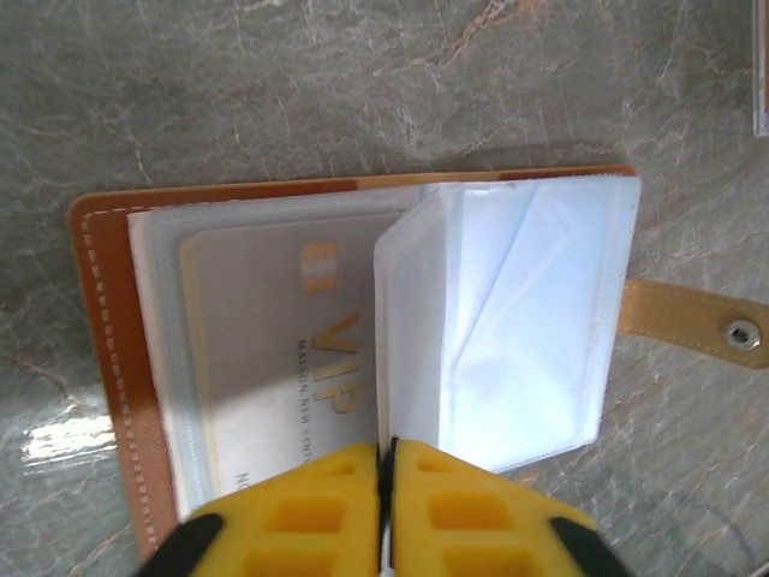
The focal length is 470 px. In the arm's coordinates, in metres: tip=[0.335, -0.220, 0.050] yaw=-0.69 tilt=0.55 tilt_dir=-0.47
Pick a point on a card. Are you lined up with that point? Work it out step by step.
Card: at (270, 349)
Where the gripper would land: (329, 401)
Offset right in the picture: about -0.013 m
Offset up in the picture: about 0.017 m
Picture right, in the arm's axes = (cos(yaw), sin(yaw)) = (cos(-0.69), sin(-0.69)) = (0.771, -0.637)
Picture up, in the arm's axes = (-sin(yaw), cos(yaw)) = (0.637, 0.771)
Move = offset right * picture right + offset up * picture up = -0.013 * (0.771, -0.637) + 0.017 * (0.637, 0.771) = (0.001, 0.021) m
Target = tip + move = (0.335, -0.220) + (0.001, 0.021) = (0.336, -0.199) m
Distance to move = sqrt(0.001^2 + 0.021^2) = 0.021 m
Lined up (within 0.02 m)? 0.021 >= 0.02, so no
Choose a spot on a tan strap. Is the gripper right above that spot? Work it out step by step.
Tan strap: at (697, 326)
Where the gripper would land: (329, 401)
Offset right in the picture: about 0.119 m
Offset up in the picture: about -0.001 m
Picture right, in the arm's axes = (cos(yaw), sin(yaw)) = (cos(-0.69), sin(-0.69)) = (0.771, -0.637)
Picture up, in the arm's axes = (-sin(yaw), cos(yaw)) = (0.637, 0.771)
Move = offset right * picture right + offset up * picture up = 0.119 * (0.771, -0.637) + (-0.001) * (0.637, 0.771) = (0.091, -0.077) m
Target = tip + move = (0.335, -0.220) + (0.091, -0.077) = (0.426, -0.297) m
Distance to move = sqrt(0.091^2 + (-0.077)^2) = 0.119 m
Lined up (within 0.02 m)? 0.119 >= 0.02, so no
